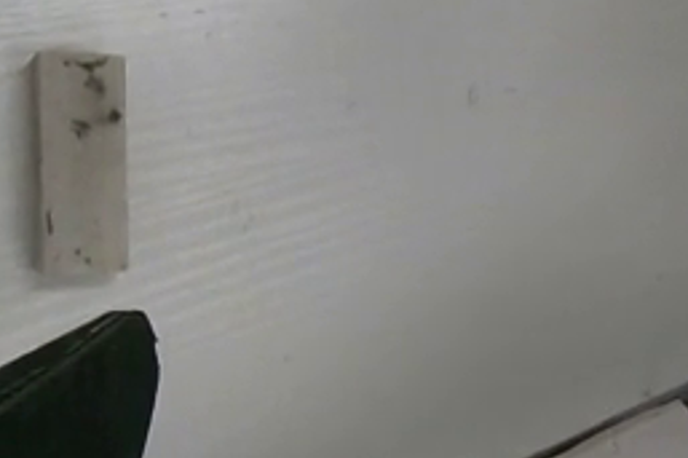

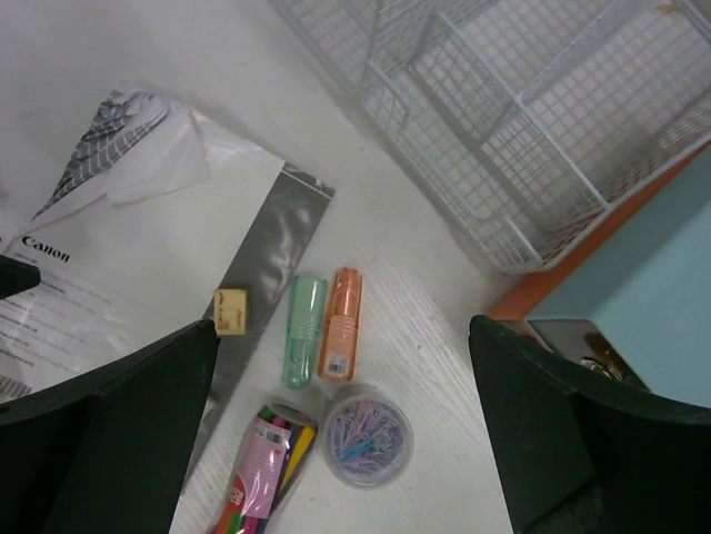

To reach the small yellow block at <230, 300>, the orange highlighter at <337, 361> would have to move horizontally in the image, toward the left.
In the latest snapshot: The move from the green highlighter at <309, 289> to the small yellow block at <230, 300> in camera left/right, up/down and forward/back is 2.1 inches left, 0.3 inches down and 0.8 inches back.
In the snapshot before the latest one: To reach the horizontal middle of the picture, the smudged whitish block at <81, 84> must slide right.
